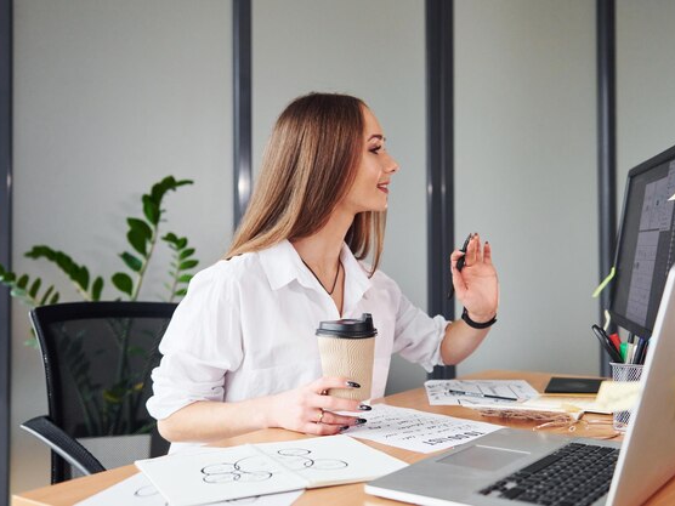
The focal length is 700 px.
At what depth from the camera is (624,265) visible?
1556 mm

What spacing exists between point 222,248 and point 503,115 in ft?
5.75

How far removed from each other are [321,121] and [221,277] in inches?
16.5

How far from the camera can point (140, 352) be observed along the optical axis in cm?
166

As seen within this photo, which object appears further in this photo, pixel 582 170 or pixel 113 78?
pixel 582 170

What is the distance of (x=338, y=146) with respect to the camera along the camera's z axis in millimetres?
1555

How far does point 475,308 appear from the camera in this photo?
5.70ft

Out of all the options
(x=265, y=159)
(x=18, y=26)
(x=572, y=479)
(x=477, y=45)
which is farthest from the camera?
(x=477, y=45)

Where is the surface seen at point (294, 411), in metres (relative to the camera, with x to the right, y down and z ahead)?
(-0.07, 0.25, 1.12)

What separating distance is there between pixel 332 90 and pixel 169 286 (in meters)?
1.29

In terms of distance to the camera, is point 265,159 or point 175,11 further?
point 175,11

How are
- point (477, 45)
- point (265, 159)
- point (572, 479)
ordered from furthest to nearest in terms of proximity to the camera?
point (477, 45)
point (265, 159)
point (572, 479)

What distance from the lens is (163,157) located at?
9.68ft

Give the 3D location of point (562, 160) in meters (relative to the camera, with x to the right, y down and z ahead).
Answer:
(1.26, -0.52, 3.91)

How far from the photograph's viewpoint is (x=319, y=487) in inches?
33.3

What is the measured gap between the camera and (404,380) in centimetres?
347

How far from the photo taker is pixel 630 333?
1.37 m

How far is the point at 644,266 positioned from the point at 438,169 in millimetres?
2396

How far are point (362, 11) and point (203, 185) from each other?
4.15 ft

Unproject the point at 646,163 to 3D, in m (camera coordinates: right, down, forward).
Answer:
(0.64, -0.19, 1.45)

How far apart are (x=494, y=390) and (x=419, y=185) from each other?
220 cm

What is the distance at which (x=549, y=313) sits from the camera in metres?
3.84

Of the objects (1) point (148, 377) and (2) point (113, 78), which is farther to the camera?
(2) point (113, 78)
